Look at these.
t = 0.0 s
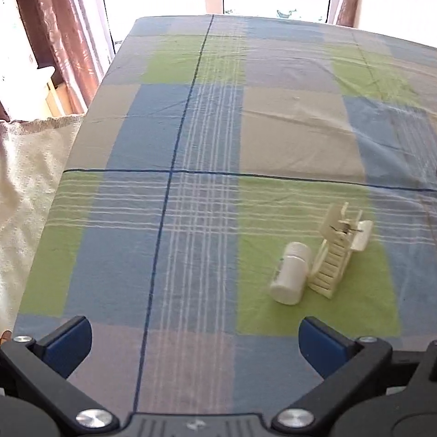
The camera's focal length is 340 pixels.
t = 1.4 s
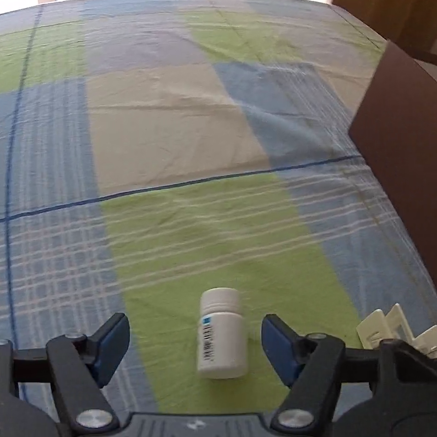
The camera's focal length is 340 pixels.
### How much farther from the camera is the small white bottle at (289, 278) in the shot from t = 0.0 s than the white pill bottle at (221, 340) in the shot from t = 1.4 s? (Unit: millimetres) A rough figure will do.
88

